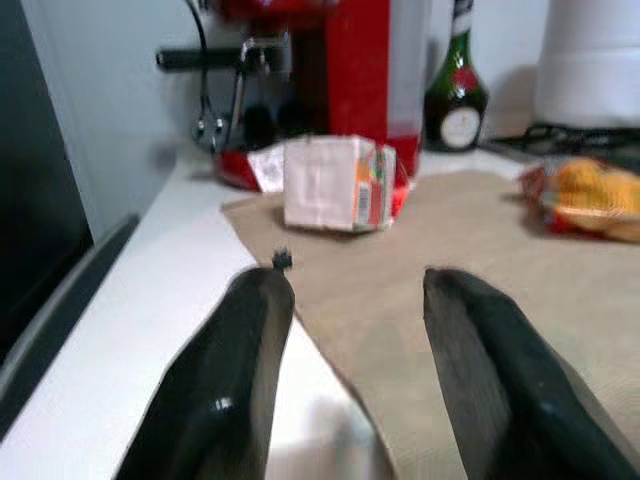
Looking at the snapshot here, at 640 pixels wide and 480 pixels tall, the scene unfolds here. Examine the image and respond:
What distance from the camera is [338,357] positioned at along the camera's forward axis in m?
0.19

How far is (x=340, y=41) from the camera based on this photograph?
433 mm

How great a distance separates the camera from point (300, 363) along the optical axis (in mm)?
193

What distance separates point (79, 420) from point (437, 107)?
1.931ft

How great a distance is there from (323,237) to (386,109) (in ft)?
0.70

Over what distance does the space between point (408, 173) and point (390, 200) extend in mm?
167

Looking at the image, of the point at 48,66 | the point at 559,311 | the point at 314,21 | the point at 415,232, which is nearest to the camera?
the point at 559,311

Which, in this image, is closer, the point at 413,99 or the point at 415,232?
the point at 415,232

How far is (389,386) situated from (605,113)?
53.3 centimetres

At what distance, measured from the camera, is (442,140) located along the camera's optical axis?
62.3cm

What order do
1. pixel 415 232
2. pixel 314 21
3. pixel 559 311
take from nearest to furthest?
pixel 559 311
pixel 415 232
pixel 314 21

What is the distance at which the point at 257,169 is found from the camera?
0.46m

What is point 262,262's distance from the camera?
298 millimetres

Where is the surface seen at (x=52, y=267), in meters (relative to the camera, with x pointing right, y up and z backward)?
(-0.323, -0.031, -0.498)

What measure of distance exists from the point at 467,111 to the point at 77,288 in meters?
0.56

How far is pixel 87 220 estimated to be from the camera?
66.5 cm

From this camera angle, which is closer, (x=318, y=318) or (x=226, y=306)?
(x=226, y=306)

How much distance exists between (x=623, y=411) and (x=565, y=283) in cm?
9.5

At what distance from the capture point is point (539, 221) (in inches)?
13.37

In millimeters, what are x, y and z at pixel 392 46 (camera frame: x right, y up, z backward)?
(82, 216, -451)

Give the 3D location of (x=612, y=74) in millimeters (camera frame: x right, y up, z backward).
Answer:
(365, 208, -503)

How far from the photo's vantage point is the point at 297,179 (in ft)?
1.10

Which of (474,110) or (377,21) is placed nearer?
(377,21)
